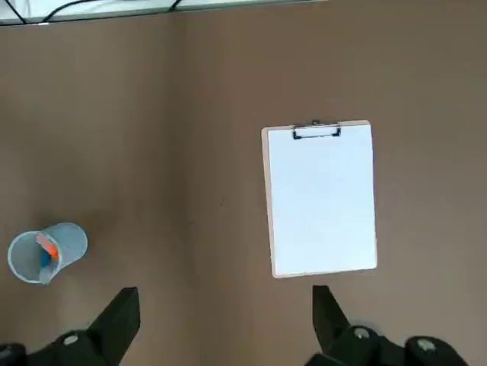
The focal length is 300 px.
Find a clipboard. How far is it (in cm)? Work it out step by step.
Location: (323, 200)
Endpoints: (315, 123), (326, 273)
Apparent size = sqrt((326 - 315)^2 + (273 - 123)^2) = 150 px
Actual size: about 30.8 cm
Distance from the camera = focal length * actual size / apparent size = 300 * 30.8 / 150 = 61.6 cm
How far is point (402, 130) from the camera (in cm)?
59.9
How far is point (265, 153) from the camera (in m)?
0.594
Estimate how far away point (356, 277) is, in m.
0.615
